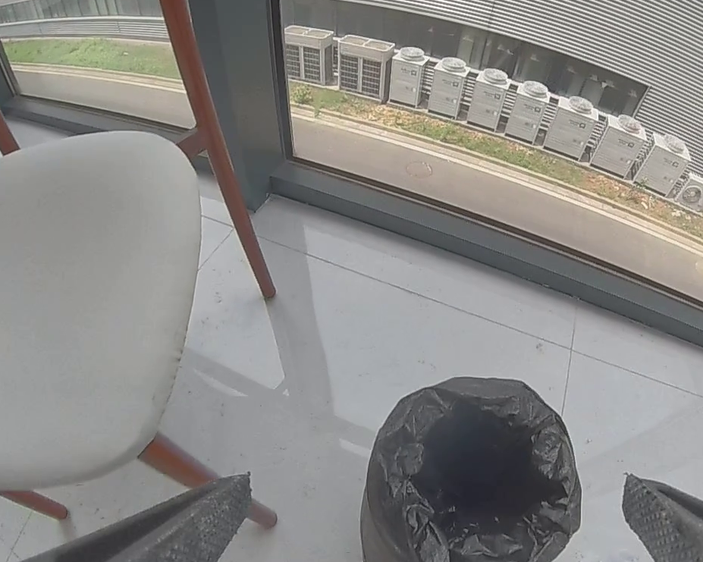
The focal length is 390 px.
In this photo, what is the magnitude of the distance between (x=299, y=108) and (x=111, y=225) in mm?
642

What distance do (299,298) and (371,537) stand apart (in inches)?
19.60

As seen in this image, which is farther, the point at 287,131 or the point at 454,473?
the point at 287,131

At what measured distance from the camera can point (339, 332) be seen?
28.98 inches

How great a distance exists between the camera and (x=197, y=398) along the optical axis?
660mm

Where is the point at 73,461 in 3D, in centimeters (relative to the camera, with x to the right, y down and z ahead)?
(-17.0, 10.4, 20.1)

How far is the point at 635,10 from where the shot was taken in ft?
1.324

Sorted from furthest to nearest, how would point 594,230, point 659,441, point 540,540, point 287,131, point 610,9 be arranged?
point 287,131 > point 594,230 > point 659,441 > point 610,9 > point 540,540

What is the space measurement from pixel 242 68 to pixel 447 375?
680 millimetres

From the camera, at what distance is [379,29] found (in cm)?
62.9

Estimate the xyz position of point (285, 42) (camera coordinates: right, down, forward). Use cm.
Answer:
(-14.6, -48.0, 73.4)

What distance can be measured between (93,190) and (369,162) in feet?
2.056

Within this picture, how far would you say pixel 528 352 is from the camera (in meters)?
0.697

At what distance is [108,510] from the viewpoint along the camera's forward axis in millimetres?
539

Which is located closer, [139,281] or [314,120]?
[139,281]

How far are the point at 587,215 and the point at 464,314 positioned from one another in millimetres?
323

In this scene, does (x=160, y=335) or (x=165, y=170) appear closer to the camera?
(x=160, y=335)

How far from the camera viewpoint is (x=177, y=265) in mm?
295

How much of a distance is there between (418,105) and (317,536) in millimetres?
754

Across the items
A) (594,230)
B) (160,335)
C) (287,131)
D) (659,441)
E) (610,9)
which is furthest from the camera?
(287,131)

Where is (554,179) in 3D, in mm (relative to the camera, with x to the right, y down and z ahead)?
(381, -198, 674)

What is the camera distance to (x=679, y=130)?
19.02 inches

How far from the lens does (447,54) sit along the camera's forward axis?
60.7 centimetres
